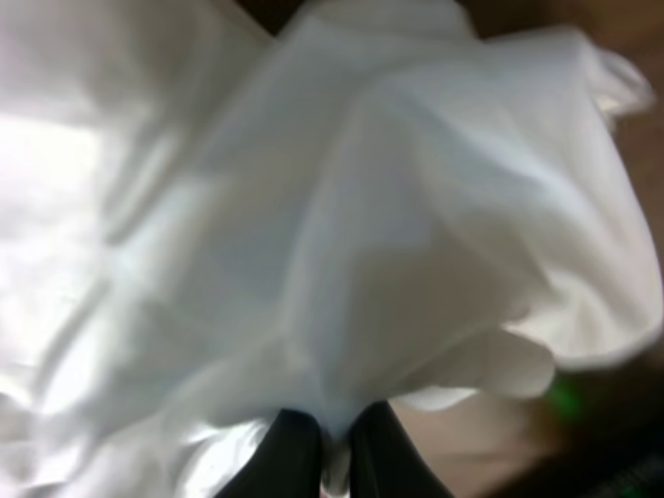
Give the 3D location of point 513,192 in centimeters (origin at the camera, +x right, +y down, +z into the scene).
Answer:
(6.7, -2.1, 16.5)

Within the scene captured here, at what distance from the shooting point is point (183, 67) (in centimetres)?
16.2

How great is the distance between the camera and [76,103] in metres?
0.17

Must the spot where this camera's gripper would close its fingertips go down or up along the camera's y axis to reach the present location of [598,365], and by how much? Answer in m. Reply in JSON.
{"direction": "down", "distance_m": 0.023}

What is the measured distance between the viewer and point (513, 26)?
0.528 ft

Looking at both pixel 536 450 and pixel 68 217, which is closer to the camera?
pixel 68 217

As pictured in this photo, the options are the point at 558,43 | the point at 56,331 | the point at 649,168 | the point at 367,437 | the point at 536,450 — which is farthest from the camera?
the point at 536,450

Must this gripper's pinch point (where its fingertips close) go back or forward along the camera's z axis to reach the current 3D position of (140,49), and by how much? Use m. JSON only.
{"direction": "forward", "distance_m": 0.066}

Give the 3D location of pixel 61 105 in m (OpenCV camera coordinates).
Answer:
(-0.102, -0.054, 0.169)

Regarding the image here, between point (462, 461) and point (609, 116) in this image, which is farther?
point (462, 461)

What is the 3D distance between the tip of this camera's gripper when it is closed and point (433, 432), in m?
0.16

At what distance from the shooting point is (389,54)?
149 mm

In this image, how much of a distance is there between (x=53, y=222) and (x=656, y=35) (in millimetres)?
247

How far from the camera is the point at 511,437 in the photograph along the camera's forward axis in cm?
23.5

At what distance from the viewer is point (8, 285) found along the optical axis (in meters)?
0.20

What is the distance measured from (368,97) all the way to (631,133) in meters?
0.11

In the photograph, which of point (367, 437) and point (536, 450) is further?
point (536, 450)

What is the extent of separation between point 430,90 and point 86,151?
0.13 meters

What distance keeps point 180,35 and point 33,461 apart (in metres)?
0.22

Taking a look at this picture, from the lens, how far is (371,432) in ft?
0.23

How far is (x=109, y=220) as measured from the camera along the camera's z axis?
0.609ft

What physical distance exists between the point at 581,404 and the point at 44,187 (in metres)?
0.27

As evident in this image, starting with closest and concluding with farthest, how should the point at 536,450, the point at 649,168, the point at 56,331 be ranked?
the point at 649,168 < the point at 56,331 < the point at 536,450

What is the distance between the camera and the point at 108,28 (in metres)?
0.16

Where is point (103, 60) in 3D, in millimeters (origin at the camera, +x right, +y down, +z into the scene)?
(-83, -68, 162)

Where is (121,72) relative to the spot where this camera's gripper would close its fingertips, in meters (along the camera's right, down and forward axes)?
(-0.078, -0.099, 0.069)
